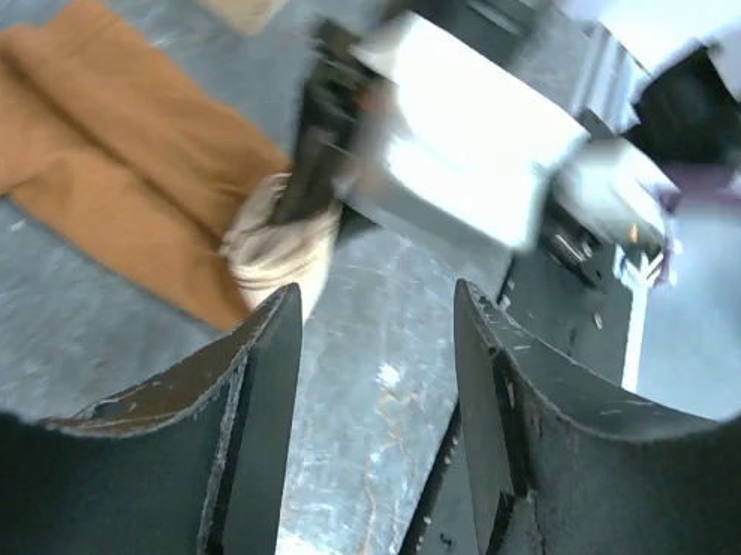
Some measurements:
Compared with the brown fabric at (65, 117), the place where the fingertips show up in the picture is lower.
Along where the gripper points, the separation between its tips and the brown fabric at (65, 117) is 5 inches.
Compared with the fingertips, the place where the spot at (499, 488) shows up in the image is lower.
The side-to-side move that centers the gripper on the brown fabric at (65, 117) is 5 inches to the left.
